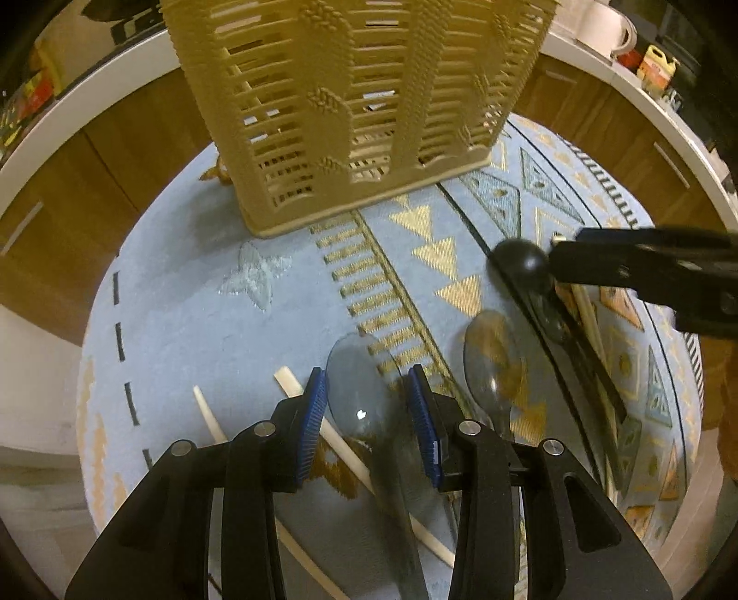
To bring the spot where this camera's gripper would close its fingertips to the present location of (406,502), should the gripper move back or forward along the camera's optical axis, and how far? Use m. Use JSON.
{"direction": "back", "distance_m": 0.021}

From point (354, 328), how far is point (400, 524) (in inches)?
3.97

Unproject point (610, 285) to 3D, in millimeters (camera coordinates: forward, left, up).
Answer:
(85, -99, 8)

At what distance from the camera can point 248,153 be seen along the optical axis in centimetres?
10.0

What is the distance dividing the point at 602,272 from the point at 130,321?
25.1cm

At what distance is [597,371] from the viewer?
13.1cm

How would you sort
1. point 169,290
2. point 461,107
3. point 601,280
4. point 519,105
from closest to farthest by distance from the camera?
point 601,280
point 461,107
point 169,290
point 519,105

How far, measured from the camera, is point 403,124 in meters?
0.12

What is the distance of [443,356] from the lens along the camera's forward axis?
0.14 meters

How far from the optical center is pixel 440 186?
17.4 cm

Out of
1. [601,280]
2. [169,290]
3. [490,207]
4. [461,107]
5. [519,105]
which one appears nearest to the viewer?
[601,280]

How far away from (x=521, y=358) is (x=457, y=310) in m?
0.04

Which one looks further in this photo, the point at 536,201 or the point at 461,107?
the point at 536,201

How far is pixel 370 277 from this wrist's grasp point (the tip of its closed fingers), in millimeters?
53

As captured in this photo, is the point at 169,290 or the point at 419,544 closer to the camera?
the point at 419,544

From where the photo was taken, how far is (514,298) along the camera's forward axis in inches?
5.85

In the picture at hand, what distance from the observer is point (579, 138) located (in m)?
0.56

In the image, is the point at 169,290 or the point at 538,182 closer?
the point at 169,290

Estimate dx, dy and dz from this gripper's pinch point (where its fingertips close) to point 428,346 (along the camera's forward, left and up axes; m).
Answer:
(0.007, -0.029, 0.015)

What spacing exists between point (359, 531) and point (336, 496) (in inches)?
0.86

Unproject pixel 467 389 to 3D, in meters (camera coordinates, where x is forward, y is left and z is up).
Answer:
(0.130, -0.049, -0.041)

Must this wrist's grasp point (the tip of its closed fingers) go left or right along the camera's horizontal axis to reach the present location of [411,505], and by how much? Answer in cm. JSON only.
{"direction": "right", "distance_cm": 2.0}

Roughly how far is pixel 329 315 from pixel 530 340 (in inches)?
4.38

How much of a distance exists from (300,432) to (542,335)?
5.46 inches

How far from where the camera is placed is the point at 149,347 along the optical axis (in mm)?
128

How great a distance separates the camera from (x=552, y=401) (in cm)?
12.9

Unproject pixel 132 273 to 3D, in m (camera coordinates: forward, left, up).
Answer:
(0.143, 0.162, 0.022)
